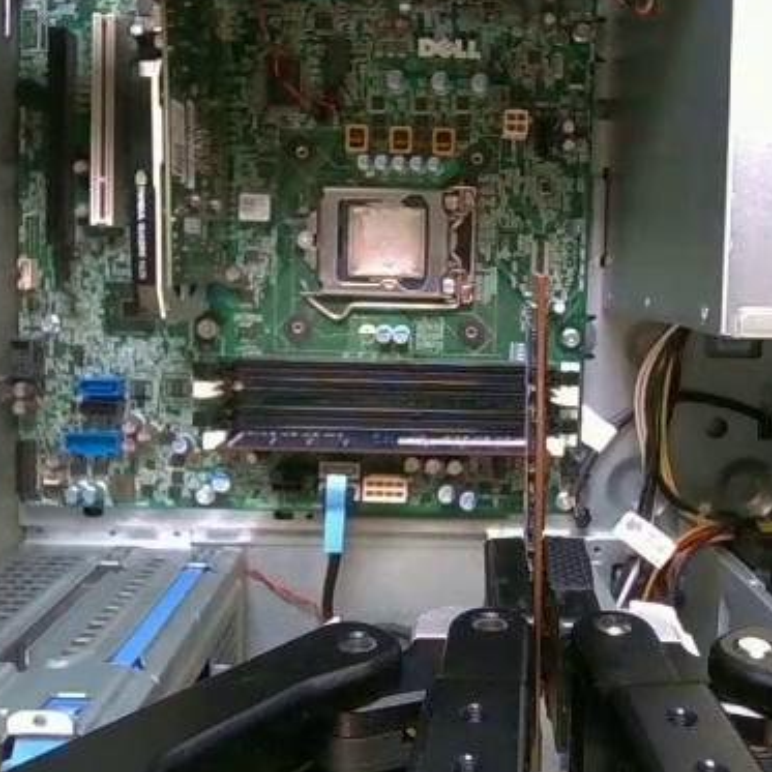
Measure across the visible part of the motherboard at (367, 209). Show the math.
Real size ≈ 24.3 cm
Edge pixels: (20, 194), (588, 220)
Size in pixels = √((588 - 20)² + (220 - 194)²) = 569 px
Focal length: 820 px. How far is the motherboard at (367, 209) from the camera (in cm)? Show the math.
Distance = focal length × real size / size in pixels = 820 × 24.3 / 569 = 35.0 cm
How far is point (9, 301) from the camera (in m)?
0.345
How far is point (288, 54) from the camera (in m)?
0.347
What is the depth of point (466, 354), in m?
0.358
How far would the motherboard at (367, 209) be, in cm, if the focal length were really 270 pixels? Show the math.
Distance = focal length × real size / size in pixels = 270 × 24.3 / 569 = 11.5 cm
